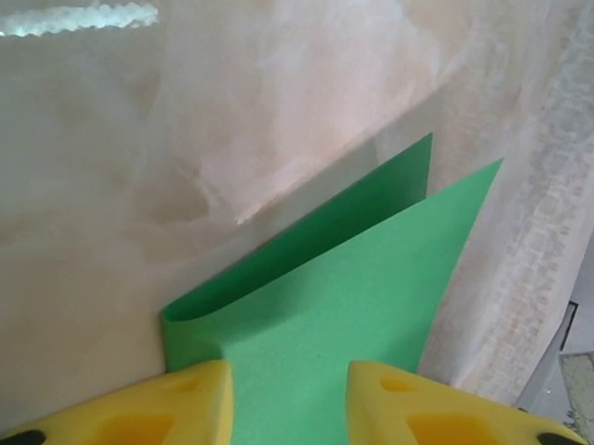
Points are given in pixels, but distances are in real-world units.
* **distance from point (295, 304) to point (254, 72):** 5.0 centimetres
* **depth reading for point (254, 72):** 7.6 centimetres
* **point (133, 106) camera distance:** 6.2 centimetres
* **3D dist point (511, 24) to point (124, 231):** 14.3 centimetres
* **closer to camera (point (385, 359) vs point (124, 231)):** point (124, 231)
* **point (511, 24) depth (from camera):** 15.5 centimetres
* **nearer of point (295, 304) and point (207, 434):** point (207, 434)
